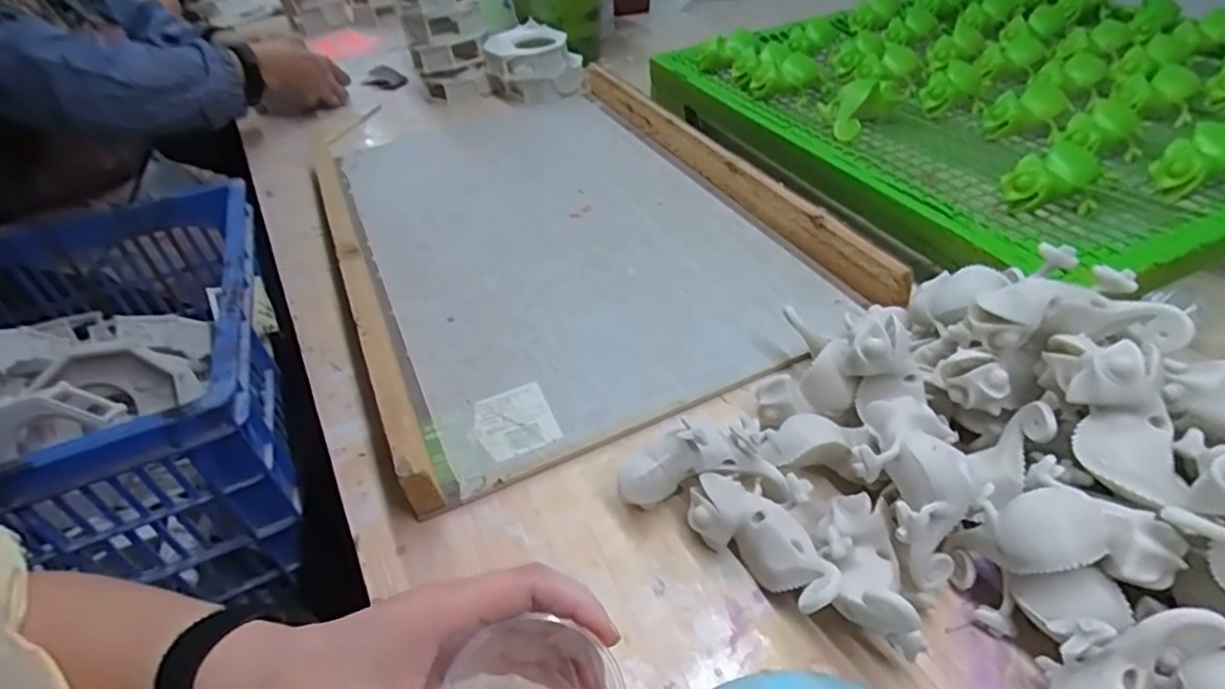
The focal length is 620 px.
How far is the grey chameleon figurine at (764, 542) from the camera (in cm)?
34.2
